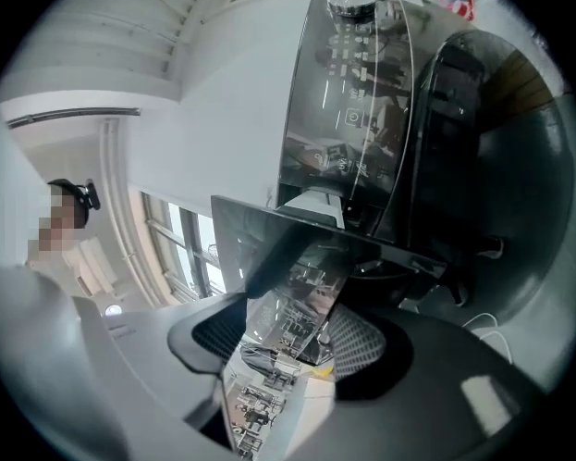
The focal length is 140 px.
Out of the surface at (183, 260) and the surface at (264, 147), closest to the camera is the surface at (264, 147).
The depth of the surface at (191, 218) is 5.8ft.
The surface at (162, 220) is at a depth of 7.4ft.
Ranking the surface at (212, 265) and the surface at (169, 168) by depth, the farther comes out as the surface at (212, 265).
